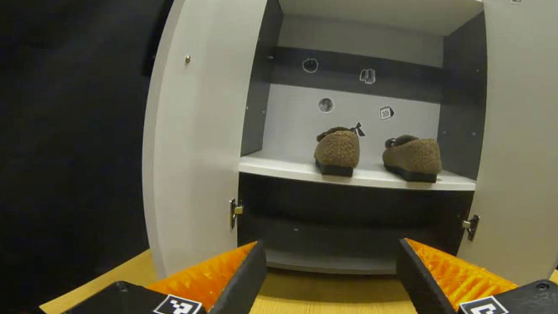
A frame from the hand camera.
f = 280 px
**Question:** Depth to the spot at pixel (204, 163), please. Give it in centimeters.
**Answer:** ~33.0 centimeters.

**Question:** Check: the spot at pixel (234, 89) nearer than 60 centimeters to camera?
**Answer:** Yes.

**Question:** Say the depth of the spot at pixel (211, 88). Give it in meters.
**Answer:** ~0.312 meters.

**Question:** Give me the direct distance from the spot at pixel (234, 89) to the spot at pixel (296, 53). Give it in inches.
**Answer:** ~15.1 inches.

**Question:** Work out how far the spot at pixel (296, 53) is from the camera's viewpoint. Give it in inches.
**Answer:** ~27.2 inches.

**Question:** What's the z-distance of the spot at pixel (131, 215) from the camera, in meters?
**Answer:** ~0.944 meters.

